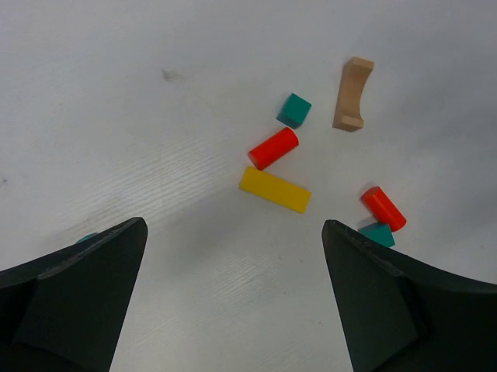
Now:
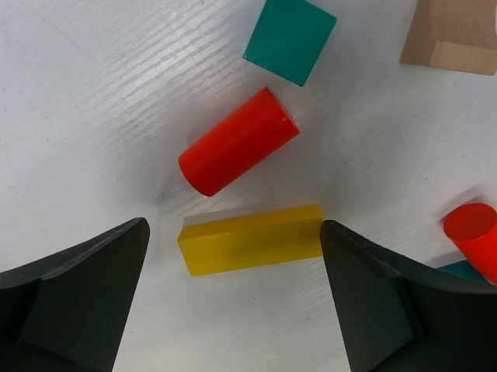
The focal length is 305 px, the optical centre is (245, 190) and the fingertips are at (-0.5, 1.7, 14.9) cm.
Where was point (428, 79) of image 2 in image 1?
[343, 134]
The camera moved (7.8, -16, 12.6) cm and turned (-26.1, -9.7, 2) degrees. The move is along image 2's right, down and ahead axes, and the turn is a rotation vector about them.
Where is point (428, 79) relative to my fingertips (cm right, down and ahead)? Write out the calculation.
Same point in image 1: (343, 134)
Lens distortion: small
Corrected for the turn = (343, 134) rotated by (26.1, 9.7, -2) degrees = (432, -56)
Disparity in y = -56 - 79 = -135 px
Pixels from centre = -56 - 190 = -246 px
Depth = (focal length * move down - pixels from centre * move ahead) / disparity = (305 * (-16) - (-246) * 12.6) / (-135) = (-4880 - (-3099.6)) / (-135) = -1780.4 / (-135) = 13.2 cm
Right of the camera = (x - centre x) * depth / focal length = (428 - 245) * 13.2 / 305 = 7.9 cm
Down from the camera = (y - centre y) * depth / focal length = (79 - 190) * 13.2 / 305 = -4.8 cm
Offset = (right, down, depth) - fingertips = (7.9, -4.8, 13.2) - (-0.5, 1.7, 14.9) = (8.4, -6.5, -1.7) cm
Between the fingers? no
